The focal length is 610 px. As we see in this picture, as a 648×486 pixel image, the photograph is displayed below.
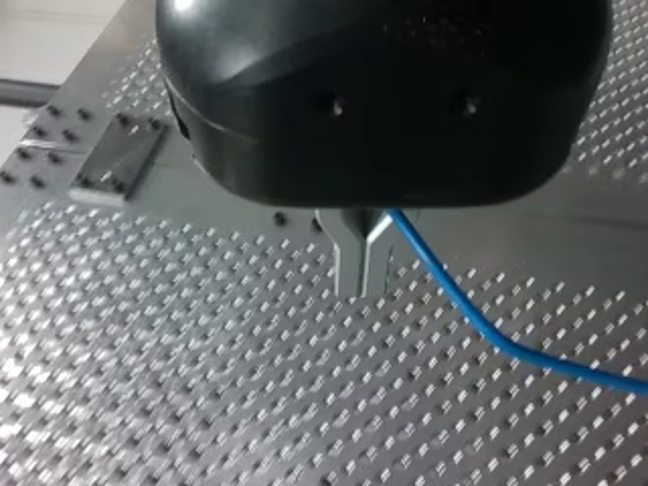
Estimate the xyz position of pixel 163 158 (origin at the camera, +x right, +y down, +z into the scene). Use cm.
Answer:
(-13.9, -7.3, 53.2)

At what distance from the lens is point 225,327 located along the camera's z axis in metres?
0.425

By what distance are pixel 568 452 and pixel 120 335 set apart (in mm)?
295

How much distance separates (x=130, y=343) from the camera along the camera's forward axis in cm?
41.5

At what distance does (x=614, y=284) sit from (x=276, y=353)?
0.241 meters

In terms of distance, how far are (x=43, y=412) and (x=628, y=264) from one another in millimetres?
411

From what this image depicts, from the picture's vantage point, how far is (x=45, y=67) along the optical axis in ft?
2.197

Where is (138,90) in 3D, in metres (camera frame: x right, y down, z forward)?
(-0.178, -0.147, 0.596)

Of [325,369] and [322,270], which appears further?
[322,270]

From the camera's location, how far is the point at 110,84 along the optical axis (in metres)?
0.603

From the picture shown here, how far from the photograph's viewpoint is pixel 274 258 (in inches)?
18.07

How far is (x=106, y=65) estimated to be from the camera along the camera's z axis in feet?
2.045

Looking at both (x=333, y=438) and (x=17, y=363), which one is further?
(x=17, y=363)

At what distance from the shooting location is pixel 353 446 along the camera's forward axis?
14.40 inches

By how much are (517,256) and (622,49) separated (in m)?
0.295

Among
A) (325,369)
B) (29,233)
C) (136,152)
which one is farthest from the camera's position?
(136,152)

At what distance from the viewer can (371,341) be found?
16.21 inches

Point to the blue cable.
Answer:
(495, 339)
